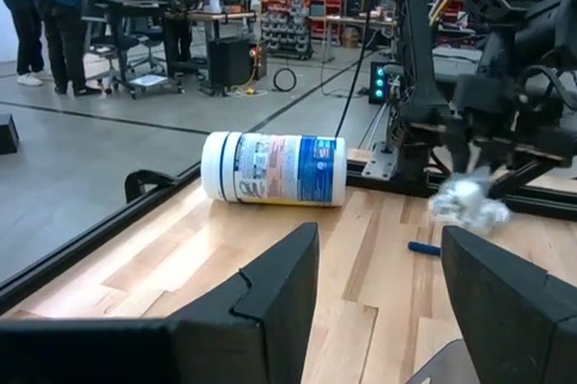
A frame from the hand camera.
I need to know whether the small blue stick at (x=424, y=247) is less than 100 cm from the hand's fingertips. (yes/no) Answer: Yes
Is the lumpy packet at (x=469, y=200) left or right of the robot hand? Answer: Right
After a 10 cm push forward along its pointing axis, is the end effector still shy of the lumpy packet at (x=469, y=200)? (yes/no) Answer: Yes
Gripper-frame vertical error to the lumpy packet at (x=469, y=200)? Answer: Down 11.0 cm
